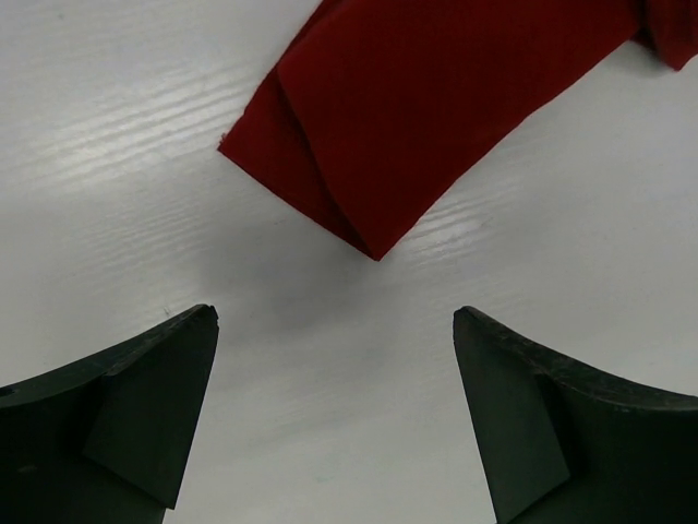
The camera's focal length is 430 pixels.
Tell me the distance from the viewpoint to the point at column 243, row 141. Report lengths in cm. Around 16.7 cm.
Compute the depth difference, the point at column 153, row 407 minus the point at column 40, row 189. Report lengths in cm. Around -5.9 cm.
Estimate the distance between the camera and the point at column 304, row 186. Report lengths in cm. Around 17.5 cm.
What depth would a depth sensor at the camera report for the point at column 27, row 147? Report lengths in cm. Around 15.8 cm.
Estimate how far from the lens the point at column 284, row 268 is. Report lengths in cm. Around 18.7 cm.
